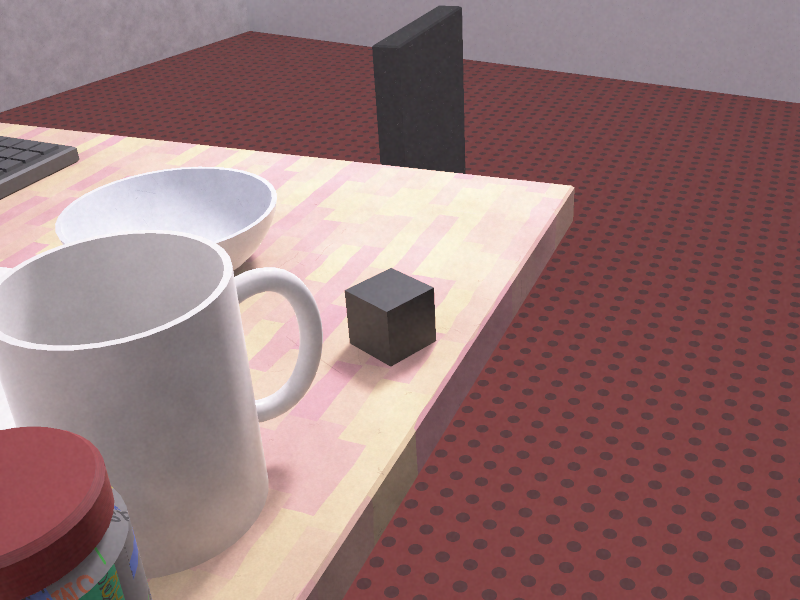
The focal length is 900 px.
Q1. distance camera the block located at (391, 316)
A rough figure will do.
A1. The depth is 0.44 metres.

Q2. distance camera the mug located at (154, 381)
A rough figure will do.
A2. The depth is 0.30 metres.

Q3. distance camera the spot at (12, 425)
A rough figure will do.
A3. The depth is 0.41 metres.

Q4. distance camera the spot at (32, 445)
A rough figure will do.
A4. The depth is 0.24 metres.

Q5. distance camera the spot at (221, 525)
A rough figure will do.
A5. The depth is 0.34 metres.

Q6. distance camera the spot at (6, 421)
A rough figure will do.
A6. The depth is 0.41 metres.

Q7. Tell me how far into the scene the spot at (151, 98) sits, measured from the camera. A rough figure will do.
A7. That's 3.74 metres.

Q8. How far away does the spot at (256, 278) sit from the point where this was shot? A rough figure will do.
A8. About 0.35 metres.

